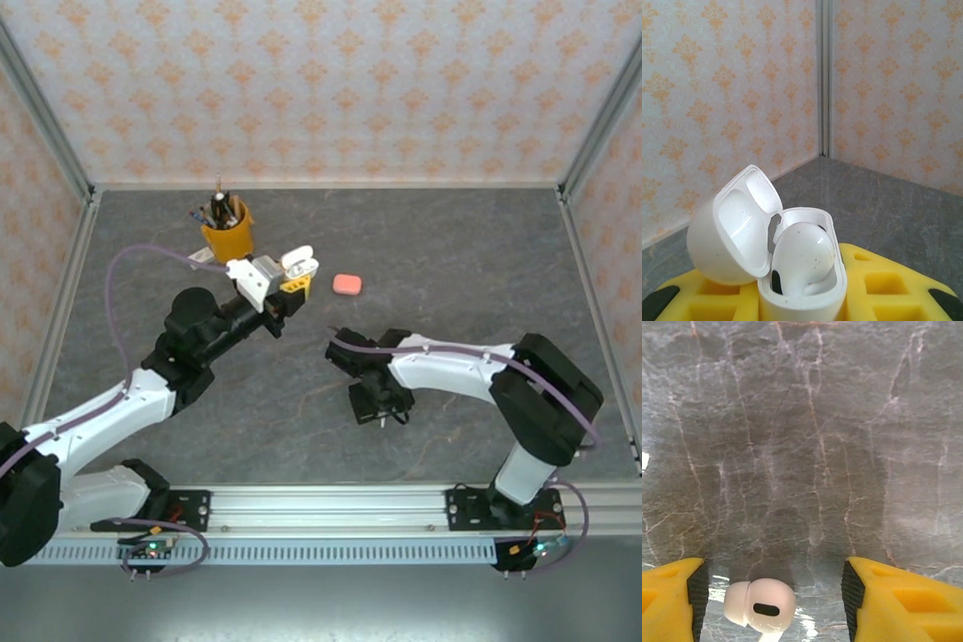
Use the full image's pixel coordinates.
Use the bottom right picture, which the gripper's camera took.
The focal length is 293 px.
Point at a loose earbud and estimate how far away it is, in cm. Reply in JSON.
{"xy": [760, 605], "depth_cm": 8.4}
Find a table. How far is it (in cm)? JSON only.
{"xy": [771, 418], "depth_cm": 7.4}
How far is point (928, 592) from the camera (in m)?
0.07
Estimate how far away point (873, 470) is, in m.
0.08
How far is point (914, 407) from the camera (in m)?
0.07
